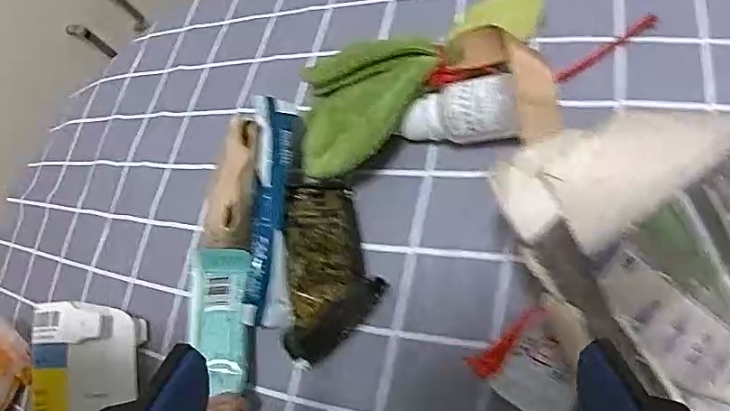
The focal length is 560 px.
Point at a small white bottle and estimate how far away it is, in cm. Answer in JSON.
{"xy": [472, 109], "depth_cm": 20.9}
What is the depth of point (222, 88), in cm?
30.4
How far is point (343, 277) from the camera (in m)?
0.214
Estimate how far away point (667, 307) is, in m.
0.154
